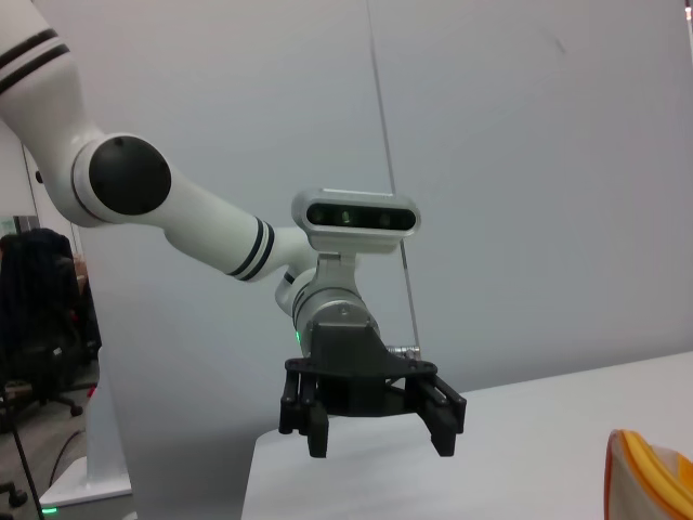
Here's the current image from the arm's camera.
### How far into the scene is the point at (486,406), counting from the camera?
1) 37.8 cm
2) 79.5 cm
2) 79.5 cm

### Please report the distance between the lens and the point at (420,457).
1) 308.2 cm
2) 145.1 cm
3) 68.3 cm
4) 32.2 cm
3) 68.3 cm

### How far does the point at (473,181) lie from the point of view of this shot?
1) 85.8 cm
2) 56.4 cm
1) 85.8 cm

